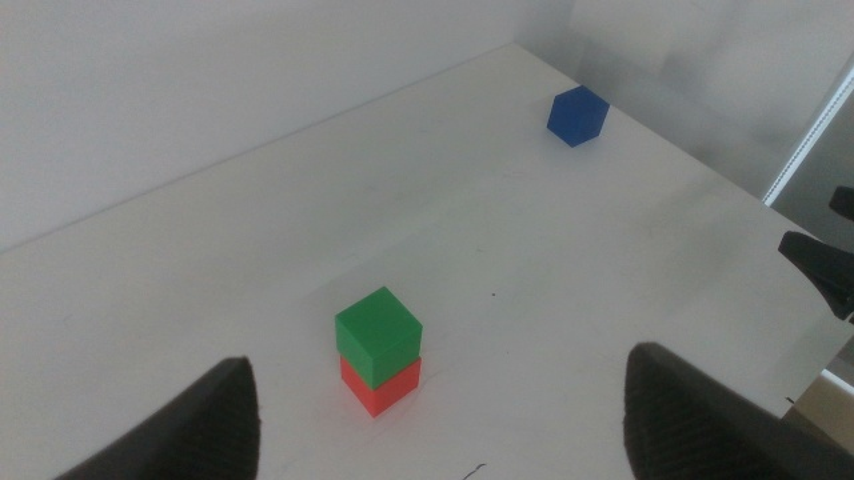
[INFO] the green cube at column 378, row 328 separation from fingertips (m): 0.35
